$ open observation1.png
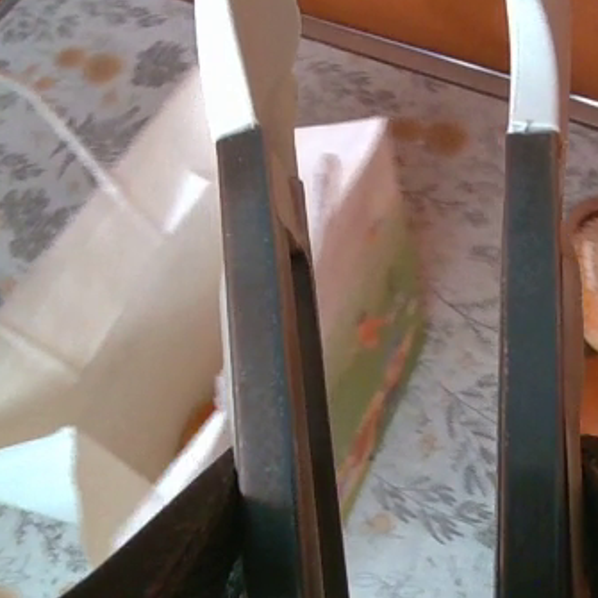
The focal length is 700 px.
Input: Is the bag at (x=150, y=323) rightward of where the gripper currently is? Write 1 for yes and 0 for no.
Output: 0
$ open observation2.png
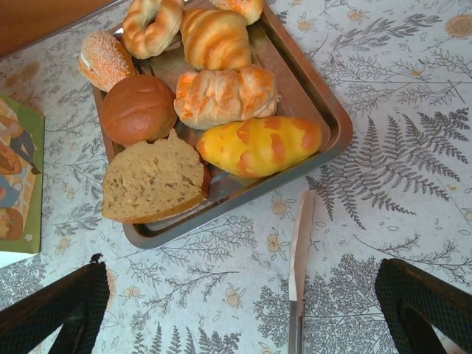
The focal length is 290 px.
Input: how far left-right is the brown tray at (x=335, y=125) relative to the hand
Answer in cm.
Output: 9.4 centimetres to the right
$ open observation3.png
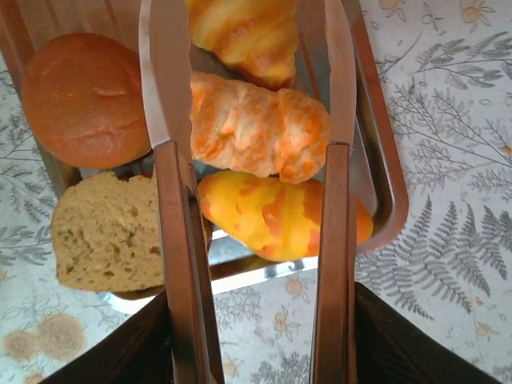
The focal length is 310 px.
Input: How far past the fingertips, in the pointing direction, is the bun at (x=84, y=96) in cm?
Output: 12.7 centimetres
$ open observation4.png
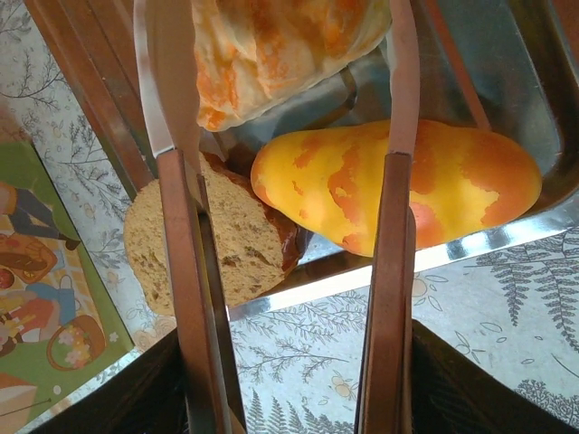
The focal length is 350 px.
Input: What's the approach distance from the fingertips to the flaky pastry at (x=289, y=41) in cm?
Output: 7.9 centimetres
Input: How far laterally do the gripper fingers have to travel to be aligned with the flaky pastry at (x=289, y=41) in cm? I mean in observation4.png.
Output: 0.3 centimetres to the left
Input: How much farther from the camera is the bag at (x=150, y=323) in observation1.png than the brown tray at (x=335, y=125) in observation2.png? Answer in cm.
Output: 7.4 centimetres
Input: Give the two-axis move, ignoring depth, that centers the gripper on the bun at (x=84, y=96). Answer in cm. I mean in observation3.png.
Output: 11.0 centimetres to the left / 4.0 centimetres up
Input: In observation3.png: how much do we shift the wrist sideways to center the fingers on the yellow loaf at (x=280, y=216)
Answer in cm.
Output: 1.3 centimetres to the right
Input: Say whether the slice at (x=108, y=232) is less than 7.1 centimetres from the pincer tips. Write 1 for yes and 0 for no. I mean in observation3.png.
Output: 0
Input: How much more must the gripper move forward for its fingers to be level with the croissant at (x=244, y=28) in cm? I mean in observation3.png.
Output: 14.4 centimetres
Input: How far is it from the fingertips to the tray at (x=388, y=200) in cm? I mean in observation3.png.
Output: 16.8 centimetres
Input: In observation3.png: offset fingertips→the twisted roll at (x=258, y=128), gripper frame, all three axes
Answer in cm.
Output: 0.2 centimetres to the left / 2.2 centimetres up / 11.7 centimetres forward
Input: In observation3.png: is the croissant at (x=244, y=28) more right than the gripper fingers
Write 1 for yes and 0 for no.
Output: 0
